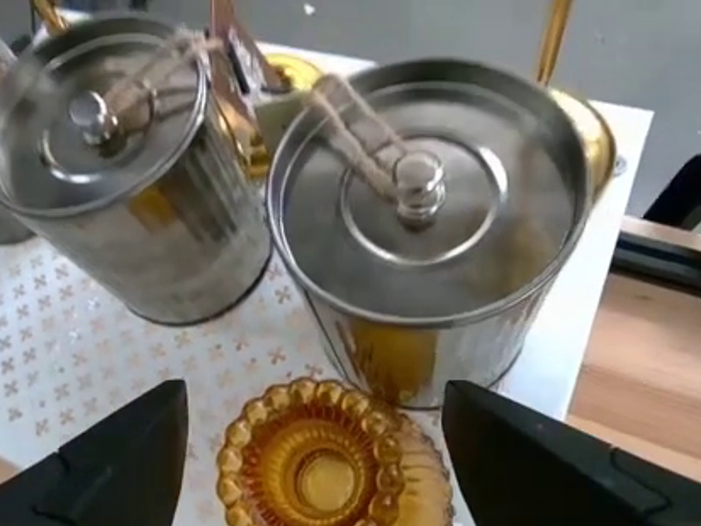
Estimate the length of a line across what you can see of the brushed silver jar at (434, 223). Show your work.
Physical size ≈ 7.2 cm
Endpoints: (300, 289), (583, 152)
Apparent size = √((583 - 300)² + (289 - 152)²) = 314 px
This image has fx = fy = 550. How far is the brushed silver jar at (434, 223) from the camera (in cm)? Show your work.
Distance = focal length · physical size / apparent size = 550 · 7.2 / 314 = 12.6 cm
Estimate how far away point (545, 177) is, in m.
0.13
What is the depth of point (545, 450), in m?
0.07
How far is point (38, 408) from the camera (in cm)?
22.8
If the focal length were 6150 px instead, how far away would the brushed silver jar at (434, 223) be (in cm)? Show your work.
Distance = focal length · physical size / apparent size = 6150 · 7.2 / 314 = 141.0 cm
